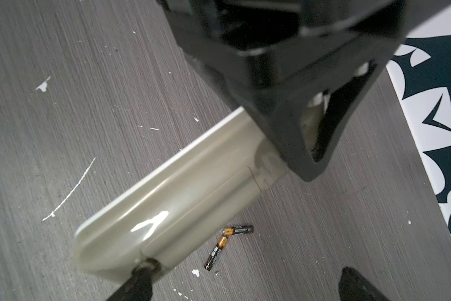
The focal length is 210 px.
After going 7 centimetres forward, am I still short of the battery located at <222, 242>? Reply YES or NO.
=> YES
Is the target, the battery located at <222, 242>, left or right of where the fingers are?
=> left
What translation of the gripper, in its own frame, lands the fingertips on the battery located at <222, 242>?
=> left: 3.1 centimetres / down: 14.0 centimetres / forward: 14.9 centimetres
